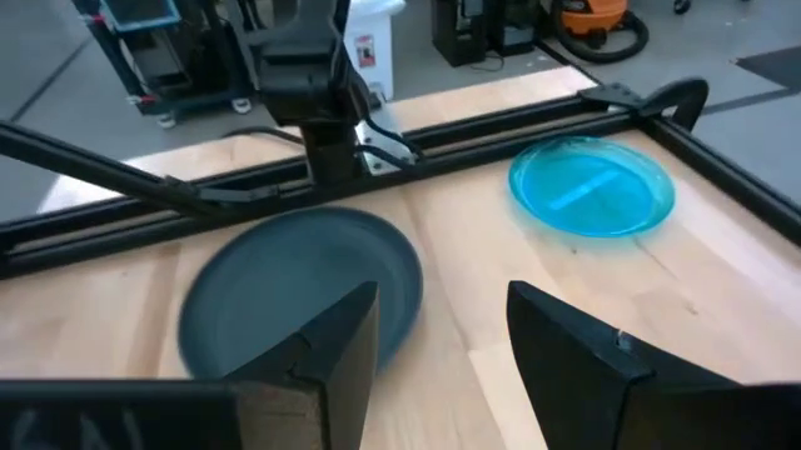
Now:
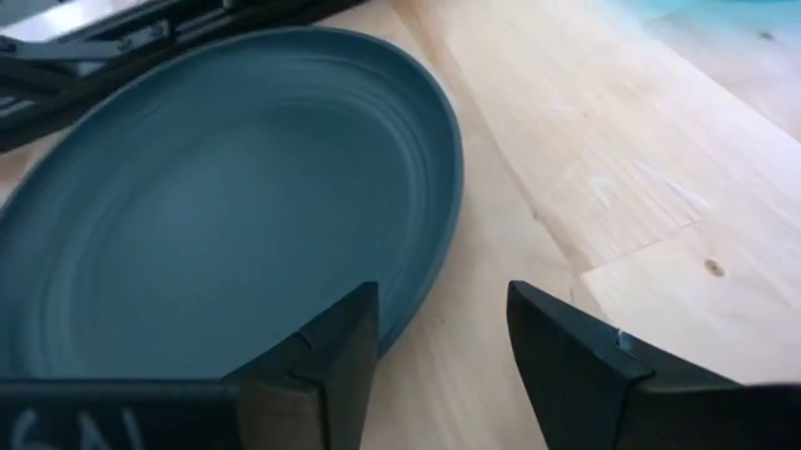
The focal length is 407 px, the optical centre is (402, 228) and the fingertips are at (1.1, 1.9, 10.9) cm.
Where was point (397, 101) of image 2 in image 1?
[397, 257]
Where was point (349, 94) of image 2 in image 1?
[374, 249]
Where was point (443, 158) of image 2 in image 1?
[414, 290]
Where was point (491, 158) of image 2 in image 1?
[438, 292]
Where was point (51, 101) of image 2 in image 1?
[204, 220]
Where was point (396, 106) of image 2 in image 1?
[393, 257]
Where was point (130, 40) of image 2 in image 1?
[255, 193]
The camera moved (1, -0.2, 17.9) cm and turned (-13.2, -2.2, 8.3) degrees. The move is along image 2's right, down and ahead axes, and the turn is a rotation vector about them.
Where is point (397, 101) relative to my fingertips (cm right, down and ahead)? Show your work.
Match in image 1: (397, 257)
Lens distortion: small
Corrected for the turn = (397, 257) rotated by (13.2, 2.2, -8.3) degrees = (410, 162)
Shift in y = 162 - 101 = 61 px
Pixels from centre = 162 - 228 = -66 px
Depth = (focal length · move down - pixels from centre · move ahead) / shift = (407 · (-0.2) - (-66) · 17.9) / 61 = (-81.4 - (-1181.4)) / 61 = 1100 / 61 = 18.0 cm
Right of the camera = (x - centre x) · depth / focal length = (397 - 402) · 18.0 / 407 = -0.2 cm
Down from the camera = (y - centre y) · depth / focal length = (101 - 228) · 18.0 / 407 = -5.6 cm
Offset = (right, down, depth) - fingertips = (-0.2, -5.6, 18.0) - (1.1, 1.9, 10.9) = (-1.3, -7.5, 7.1) cm
Between the fingers? no
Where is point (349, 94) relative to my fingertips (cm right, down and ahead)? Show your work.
Match in image 1: (374, 249)
Lens distortion: small
Corrected for the turn = (374, 249) rotated by (13.2, 2.2, -8.3) degrees = (386, 158)
Shift in y = 158 - 94 = 64 px
Pixels from centre = 158 - 228 = -70 px
Depth = (focal length · move down - pixels from centre · move ahead) / shift = (407 · (-0.2) - (-70) · 17.9) / 64 = (-81.4 - (-1253)) / 64 = 1171.6 / 64 = 18.3 cm
Right of the camera = (x - centre x) · depth / focal length = (349 - 402) · 18.3 / 407 = -2.4 cm
Down from the camera = (y - centre y) · depth / focal length = (94 - 228) · 18.3 / 407 = -6.0 cm
Offset = (right, down, depth) - fingertips = (-2.4, -6.0, 18.3) - (1.1, 1.9, 10.9) = (-3.5, -7.9, 7.4) cm
Between the fingers? no
